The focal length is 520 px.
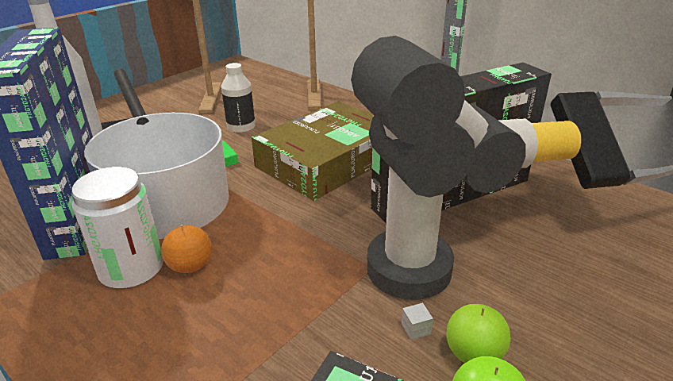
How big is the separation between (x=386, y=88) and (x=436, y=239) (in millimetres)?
231

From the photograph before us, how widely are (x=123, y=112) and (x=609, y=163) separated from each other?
967mm

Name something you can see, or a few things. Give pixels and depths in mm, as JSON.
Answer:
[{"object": "box", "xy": [43, 136], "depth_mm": 636}, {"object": "cube", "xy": [417, 321], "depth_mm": 593}, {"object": "pot", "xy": [163, 149], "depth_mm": 898}]

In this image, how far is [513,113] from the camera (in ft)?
2.58

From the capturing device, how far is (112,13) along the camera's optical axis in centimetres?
116.3

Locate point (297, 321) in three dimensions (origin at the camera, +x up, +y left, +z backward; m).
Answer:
(-0.159, 0.048, -0.629)

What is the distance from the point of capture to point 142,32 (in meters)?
1.23

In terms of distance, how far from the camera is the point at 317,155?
846mm

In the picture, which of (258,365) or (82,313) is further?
(82,313)

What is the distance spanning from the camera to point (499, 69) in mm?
800

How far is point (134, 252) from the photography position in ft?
2.14

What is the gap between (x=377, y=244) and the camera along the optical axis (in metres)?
0.69

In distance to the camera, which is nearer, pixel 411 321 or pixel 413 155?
pixel 413 155

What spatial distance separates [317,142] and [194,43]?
651 mm

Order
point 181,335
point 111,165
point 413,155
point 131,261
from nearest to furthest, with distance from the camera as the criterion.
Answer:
1. point 413,155
2. point 181,335
3. point 131,261
4. point 111,165

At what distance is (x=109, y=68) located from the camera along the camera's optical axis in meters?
1.21

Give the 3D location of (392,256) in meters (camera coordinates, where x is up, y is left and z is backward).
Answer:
(-0.085, -0.072, -0.661)

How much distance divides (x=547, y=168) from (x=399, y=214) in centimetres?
43.5
